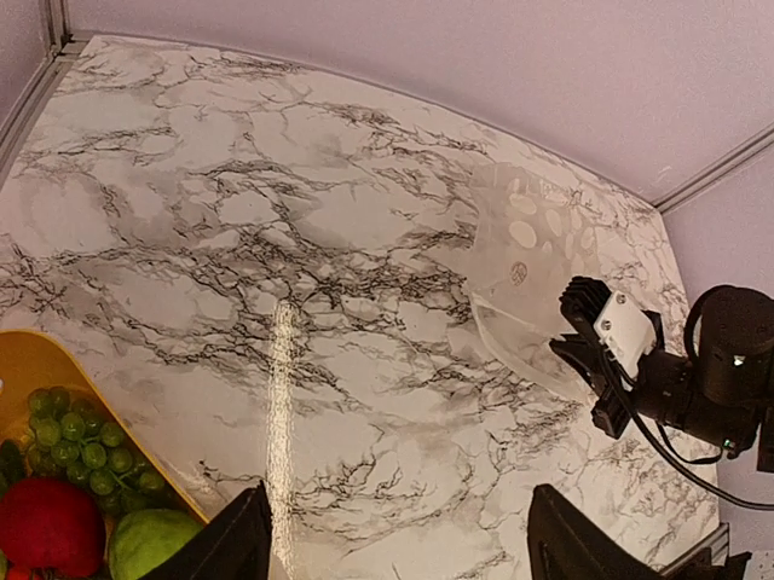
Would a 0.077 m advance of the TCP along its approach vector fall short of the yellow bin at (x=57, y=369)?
Yes
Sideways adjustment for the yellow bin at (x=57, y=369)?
232 mm left, approximately.
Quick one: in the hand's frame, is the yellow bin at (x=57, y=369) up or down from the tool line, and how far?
The gripper should go 45 mm down.
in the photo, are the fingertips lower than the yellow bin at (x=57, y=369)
Yes.
